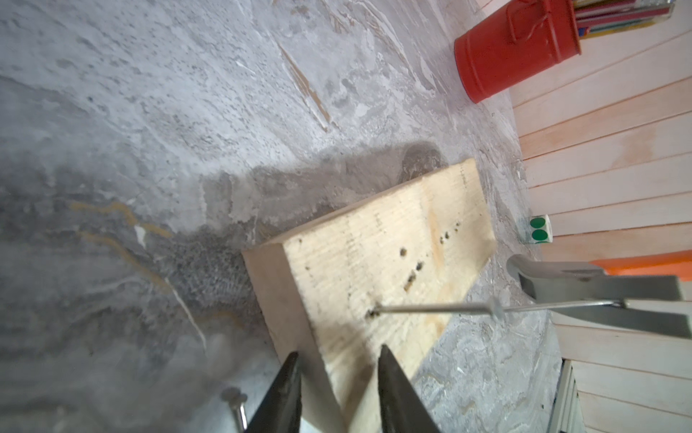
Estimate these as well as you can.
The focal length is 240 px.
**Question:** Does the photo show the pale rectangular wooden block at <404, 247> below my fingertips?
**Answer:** No

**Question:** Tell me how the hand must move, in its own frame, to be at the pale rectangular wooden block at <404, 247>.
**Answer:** 0.033 m right, 0.022 m up and 0.041 m forward

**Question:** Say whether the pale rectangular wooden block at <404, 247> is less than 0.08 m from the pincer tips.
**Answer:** Yes

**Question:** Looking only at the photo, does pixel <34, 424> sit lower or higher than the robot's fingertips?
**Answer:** Lower

